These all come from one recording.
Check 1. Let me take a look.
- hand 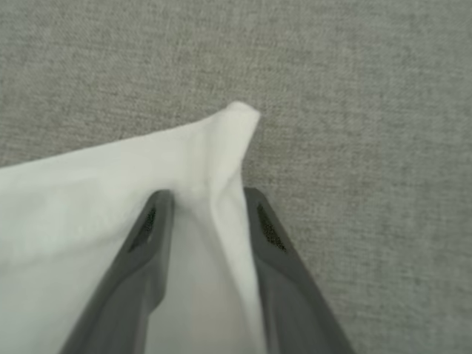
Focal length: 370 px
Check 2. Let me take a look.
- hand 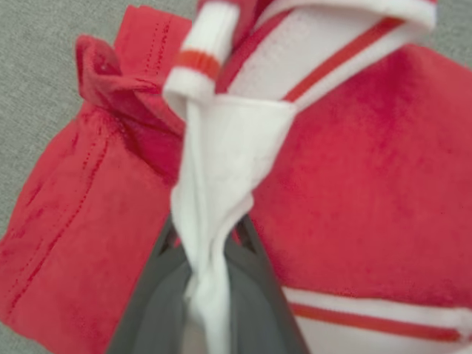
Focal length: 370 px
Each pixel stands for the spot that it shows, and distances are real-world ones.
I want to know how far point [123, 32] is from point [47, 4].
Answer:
5.6 cm
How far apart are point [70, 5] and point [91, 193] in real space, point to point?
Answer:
10.3 cm
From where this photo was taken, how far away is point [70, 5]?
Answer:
17.5 cm
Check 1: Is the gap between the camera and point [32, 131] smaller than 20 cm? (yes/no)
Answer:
yes
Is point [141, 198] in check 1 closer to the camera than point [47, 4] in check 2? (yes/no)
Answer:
yes
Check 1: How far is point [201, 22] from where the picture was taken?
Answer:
10.8 cm
